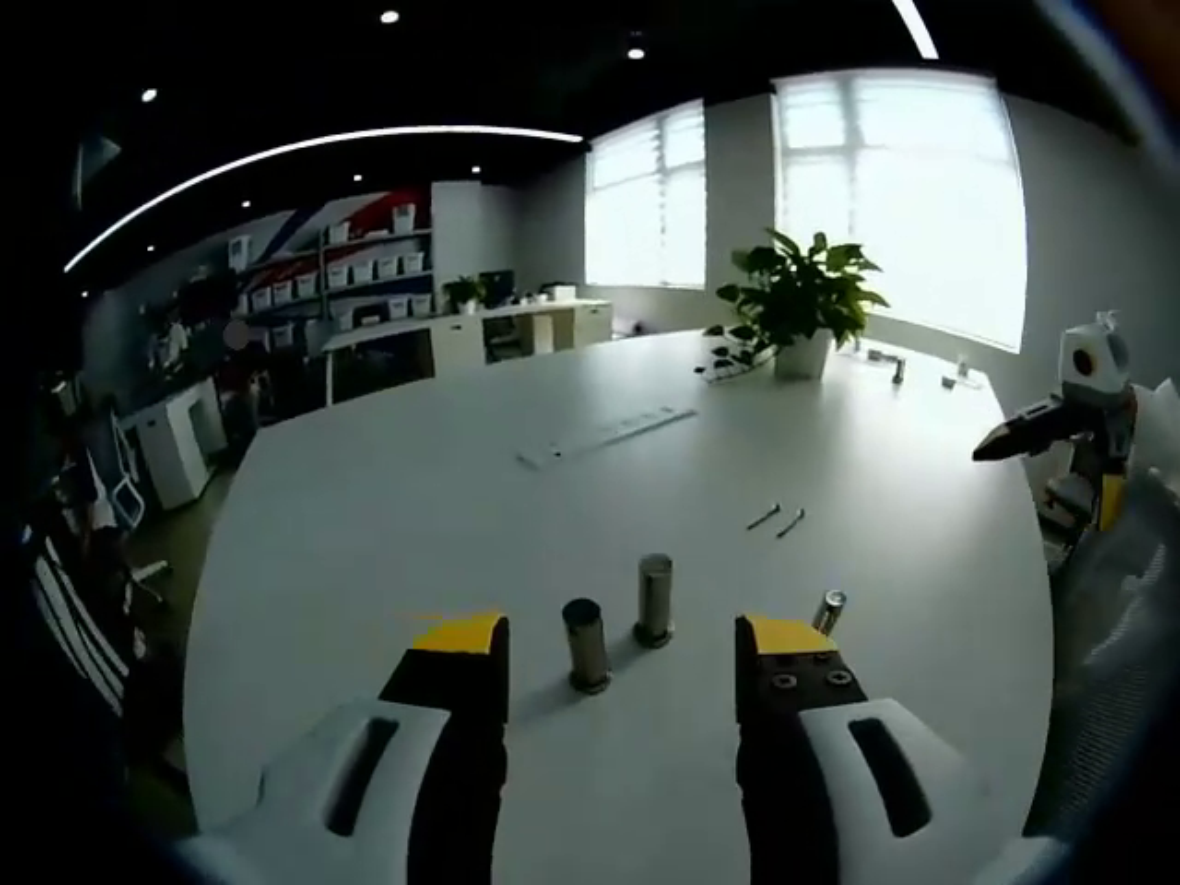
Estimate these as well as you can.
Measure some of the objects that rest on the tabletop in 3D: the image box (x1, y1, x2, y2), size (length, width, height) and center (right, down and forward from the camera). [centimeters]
- metal cylinder: [562, 597, 612, 693], [2.1, 1.6, 6.4], [-0.2, 11.3, 18.9] cm
- metal cylinder: [632, 553, 673, 649], [2.0, 1.8, 6.4], [3.7, 9.9, 21.7] cm

